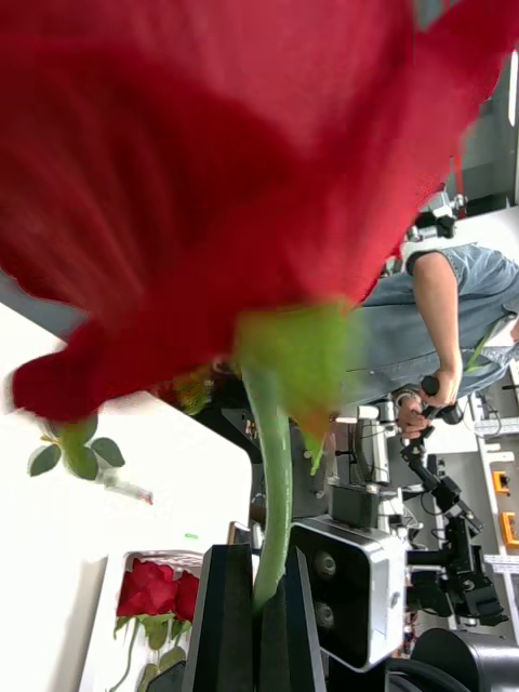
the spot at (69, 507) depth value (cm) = 53.5
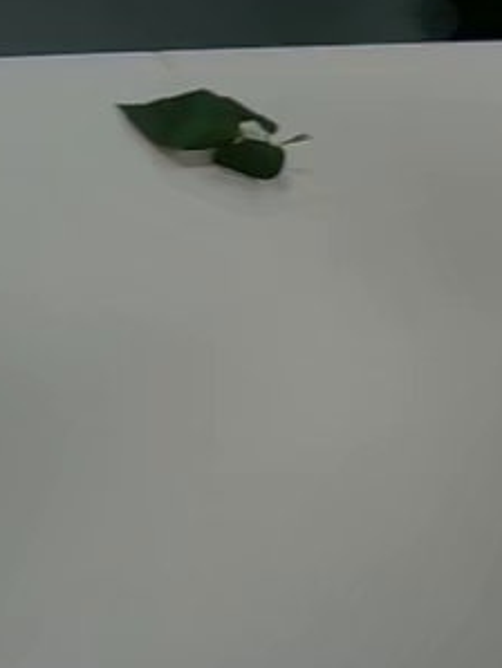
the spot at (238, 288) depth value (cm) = 50.9
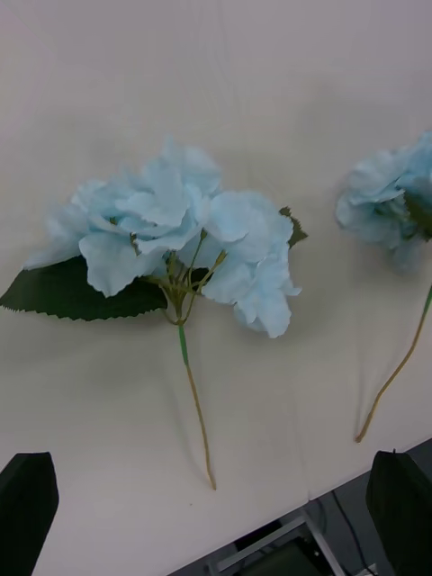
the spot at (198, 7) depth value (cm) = 25.7
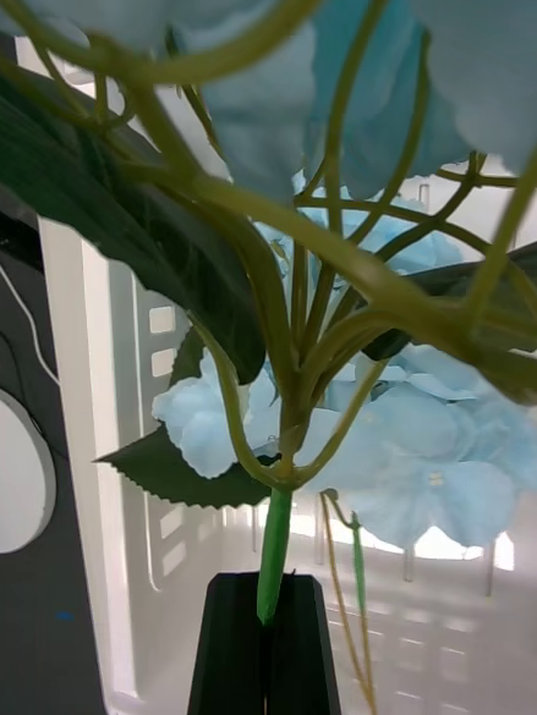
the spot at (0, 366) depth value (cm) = 125.1
